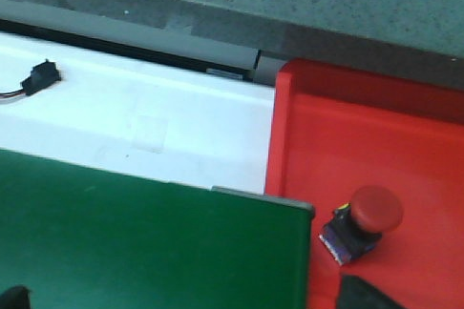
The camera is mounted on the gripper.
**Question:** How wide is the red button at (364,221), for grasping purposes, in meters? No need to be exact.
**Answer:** Just about 0.04 m.

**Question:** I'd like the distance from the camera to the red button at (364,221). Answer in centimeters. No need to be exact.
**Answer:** It's 34 cm away.

